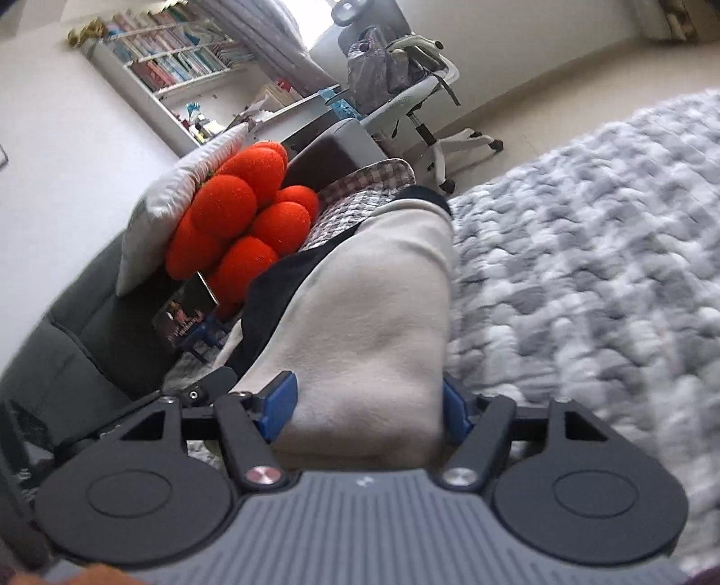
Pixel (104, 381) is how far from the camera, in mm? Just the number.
594
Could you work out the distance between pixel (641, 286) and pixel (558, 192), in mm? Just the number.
108
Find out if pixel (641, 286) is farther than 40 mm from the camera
Yes
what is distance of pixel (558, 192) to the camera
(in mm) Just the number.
190
